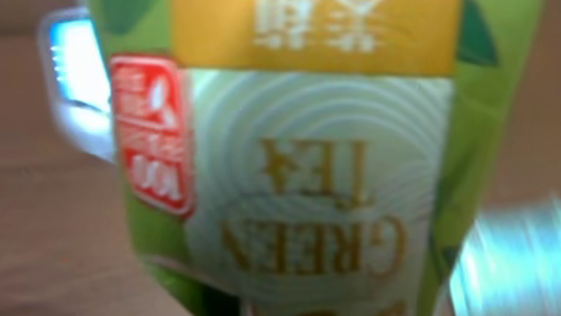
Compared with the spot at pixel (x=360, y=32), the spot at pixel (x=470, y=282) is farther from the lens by 35.9 centimetres.
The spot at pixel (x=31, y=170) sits 47.7 centimetres from the camera.
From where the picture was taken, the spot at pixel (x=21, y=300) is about 43.0 centimetres away.
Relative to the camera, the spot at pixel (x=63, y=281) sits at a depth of 43.4 centimetres.
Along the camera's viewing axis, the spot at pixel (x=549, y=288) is 40.2 centimetres out.
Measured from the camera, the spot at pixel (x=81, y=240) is 44.8 centimetres away.
